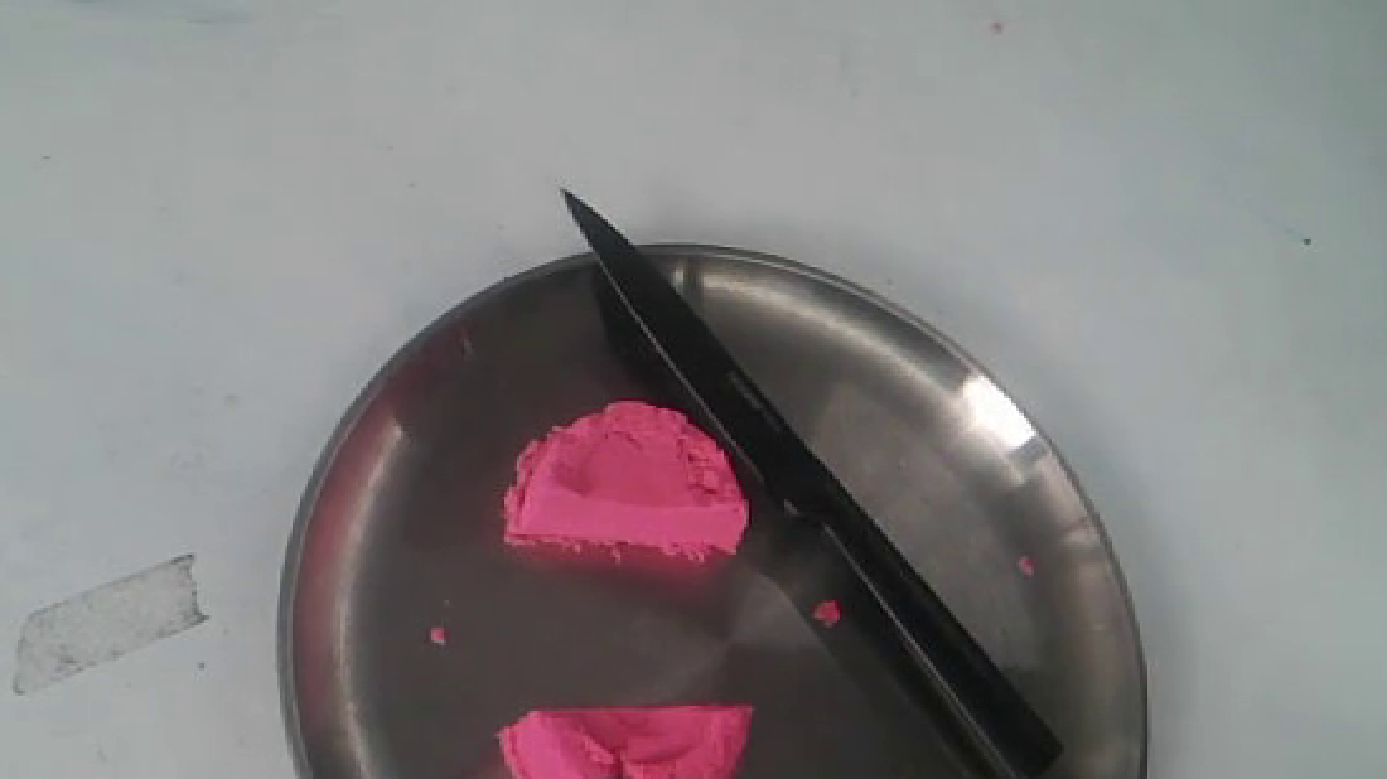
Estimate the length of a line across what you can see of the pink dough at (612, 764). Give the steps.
Real size ~ 6.3 cm
Opposite edges: (511, 767), (738, 761)
Size in pixels = sqrt((738 - 511)**2 + (767 - 761)**2) = 227 px
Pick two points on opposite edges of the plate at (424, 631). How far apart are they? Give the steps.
Real size ~ 26.2 cm
Opposite edges: (285, 567), (1146, 712)
Size in pixels = sqrt((1146 - 285)**2 + (712 - 567)**2) = 873 px
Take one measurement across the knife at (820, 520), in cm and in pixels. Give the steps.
Real size ~ 21.4 cm
Opposite edges: (591, 248), (1035, 777)
Size in pixels = sqrt((1035 - 591)**2 + (777 - 248)**2) = 691 px
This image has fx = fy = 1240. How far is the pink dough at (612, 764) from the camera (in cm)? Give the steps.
Distance = focal length * real size / size in pixels = 1240 * 6.3 / 227 = 34.4 cm
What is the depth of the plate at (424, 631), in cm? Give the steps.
Distance = focal length * real size / size in pixels = 1240 * 26.2 / 873 = 37.2 cm
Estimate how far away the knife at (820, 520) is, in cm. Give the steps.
Distance = focal length * real size / size in pixels = 1240 * 21.4 / 691 = 38.4 cm
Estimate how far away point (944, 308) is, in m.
0.442
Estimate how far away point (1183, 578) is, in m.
0.423
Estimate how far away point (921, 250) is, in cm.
44.9
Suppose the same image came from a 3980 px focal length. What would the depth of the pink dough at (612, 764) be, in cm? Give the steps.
Distance = focal length * real size / size in pixels = 3980 * 6.3 / 227 = 110.5 cm
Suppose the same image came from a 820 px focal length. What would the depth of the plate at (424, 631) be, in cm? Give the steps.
Distance = focal length * real size / size in pixels = 820 * 26.2 / 873 = 24.6 cm
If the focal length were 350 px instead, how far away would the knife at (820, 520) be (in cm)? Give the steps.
Distance = focal length * real size / size in pixels = 350 * 21.4 / 691 = 10.8 cm
